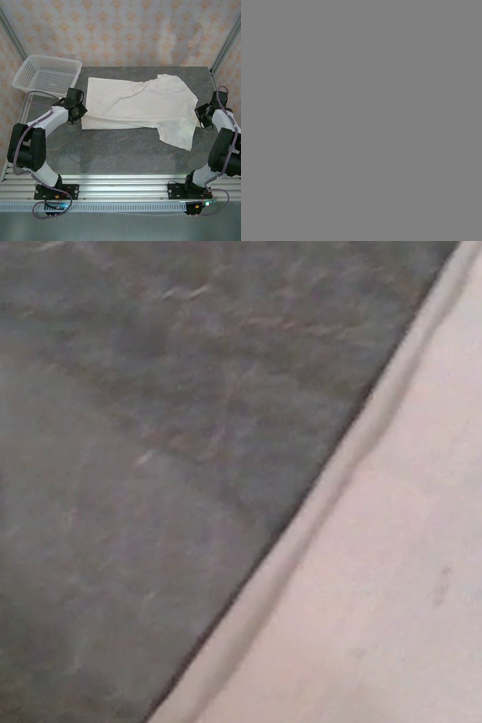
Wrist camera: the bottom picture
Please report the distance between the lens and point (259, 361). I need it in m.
The camera is 0.164 m from point (259, 361).
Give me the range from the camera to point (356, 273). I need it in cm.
17.3 cm, roughly.
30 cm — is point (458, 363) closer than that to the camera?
yes
